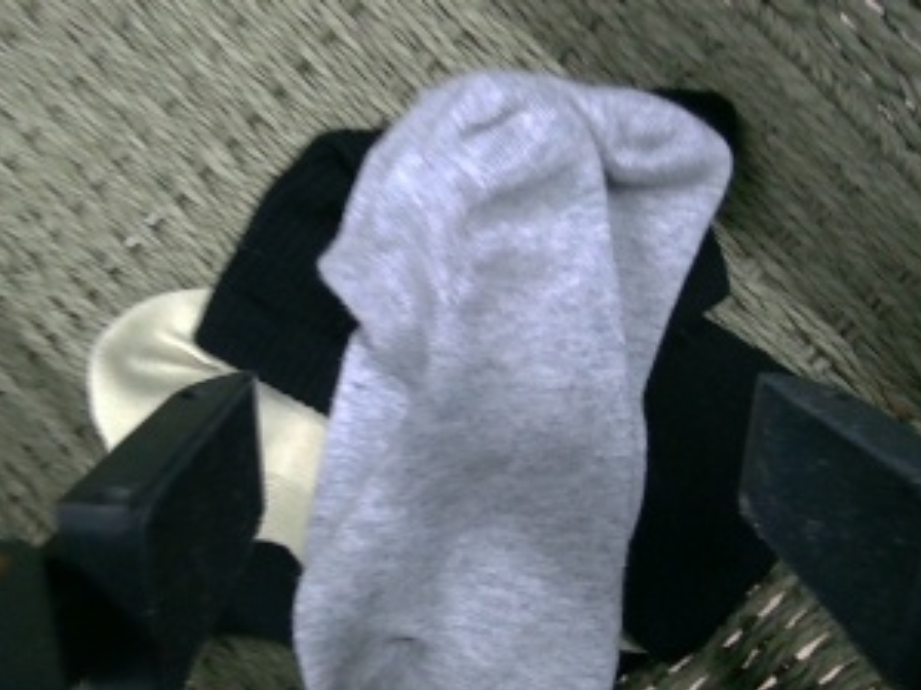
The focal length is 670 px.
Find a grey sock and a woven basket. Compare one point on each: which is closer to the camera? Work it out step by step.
Grey sock: pixel (506, 260), depth ≈ 13.1 cm
Woven basket: pixel (44, 146), depth ≈ 19.8 cm
Comparison: 13.1 < 19.8
Answer: grey sock
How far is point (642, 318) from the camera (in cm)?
15.2
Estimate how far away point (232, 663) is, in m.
0.201
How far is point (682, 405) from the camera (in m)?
0.162
